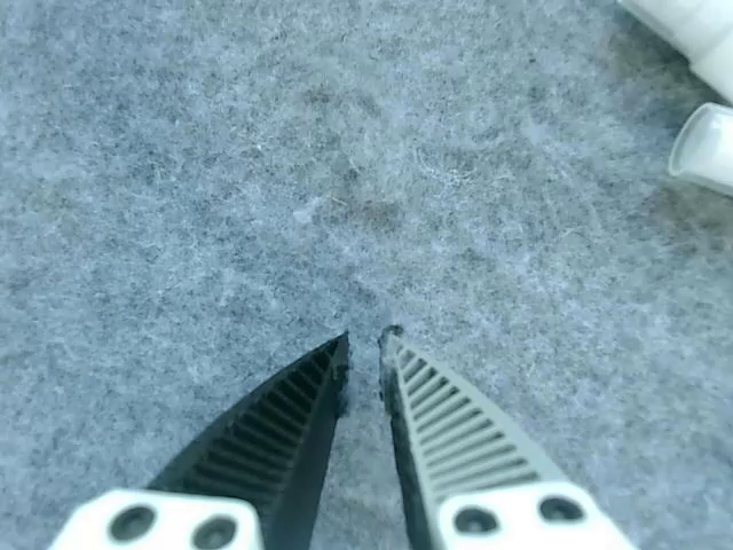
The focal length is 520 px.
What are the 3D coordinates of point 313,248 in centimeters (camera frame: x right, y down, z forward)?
(-1.4, -0.7, 13.6)

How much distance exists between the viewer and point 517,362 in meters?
0.13

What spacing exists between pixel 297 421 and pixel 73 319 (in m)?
0.08

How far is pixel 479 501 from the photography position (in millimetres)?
74

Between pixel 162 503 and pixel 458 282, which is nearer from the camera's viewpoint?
pixel 162 503

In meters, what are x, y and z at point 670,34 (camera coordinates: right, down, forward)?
(0.073, -0.057, 0.123)

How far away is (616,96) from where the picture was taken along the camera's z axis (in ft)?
0.43

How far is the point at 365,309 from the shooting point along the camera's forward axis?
13.4 centimetres

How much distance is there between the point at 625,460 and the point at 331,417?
72 millimetres

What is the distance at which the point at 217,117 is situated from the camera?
0.463ft

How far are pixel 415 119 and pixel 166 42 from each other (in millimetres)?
72

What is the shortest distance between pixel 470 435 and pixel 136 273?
0.10m

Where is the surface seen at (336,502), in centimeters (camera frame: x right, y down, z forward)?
(-0.8, 5.8, 13.2)

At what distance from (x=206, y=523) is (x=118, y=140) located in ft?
0.37

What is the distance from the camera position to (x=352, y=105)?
137 millimetres

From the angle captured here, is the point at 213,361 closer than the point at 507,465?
No

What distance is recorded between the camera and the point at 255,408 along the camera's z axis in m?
0.10

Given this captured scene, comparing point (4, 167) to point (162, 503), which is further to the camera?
point (4, 167)

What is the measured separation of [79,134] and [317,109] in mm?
68

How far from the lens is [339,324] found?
0.441ft

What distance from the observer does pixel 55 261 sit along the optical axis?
14.4cm
